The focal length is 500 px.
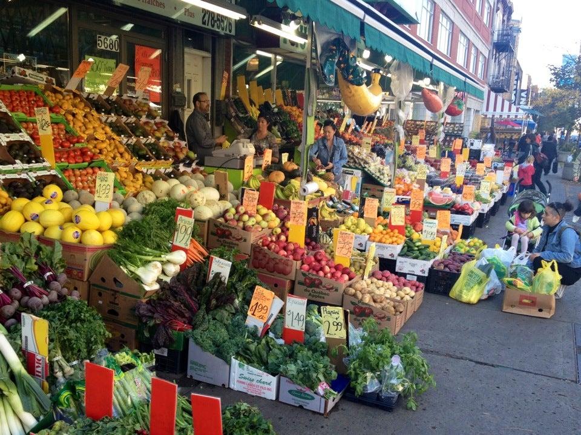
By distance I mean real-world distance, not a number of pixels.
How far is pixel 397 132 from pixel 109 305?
6.49m

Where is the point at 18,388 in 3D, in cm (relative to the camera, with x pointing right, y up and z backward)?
(-148, -93, -273)

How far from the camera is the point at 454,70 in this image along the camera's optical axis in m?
10.9

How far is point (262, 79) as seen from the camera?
44.1 ft

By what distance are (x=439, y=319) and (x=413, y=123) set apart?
16580mm

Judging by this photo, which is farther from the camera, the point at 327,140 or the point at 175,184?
the point at 327,140

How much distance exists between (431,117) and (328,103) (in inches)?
577

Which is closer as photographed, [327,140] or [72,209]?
[72,209]

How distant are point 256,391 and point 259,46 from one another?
960 cm

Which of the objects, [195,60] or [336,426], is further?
[195,60]

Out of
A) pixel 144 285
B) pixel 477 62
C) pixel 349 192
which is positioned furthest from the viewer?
pixel 477 62

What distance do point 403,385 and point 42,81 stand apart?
5.99 meters

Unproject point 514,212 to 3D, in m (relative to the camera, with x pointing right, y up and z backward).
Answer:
(3.49, 0.08, -7.86)

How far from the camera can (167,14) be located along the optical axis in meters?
8.55

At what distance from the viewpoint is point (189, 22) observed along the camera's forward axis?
909 cm

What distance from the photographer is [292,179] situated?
6734 mm

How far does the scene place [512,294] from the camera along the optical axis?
5965 millimetres

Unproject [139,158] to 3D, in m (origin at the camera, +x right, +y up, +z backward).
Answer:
(-2.11, 0.82, -7.03)

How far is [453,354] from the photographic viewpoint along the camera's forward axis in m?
4.81

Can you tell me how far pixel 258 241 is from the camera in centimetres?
538

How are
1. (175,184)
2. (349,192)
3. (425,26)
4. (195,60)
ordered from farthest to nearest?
(425,26), (195,60), (349,192), (175,184)

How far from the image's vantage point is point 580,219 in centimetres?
1286

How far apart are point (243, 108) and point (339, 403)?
342 inches
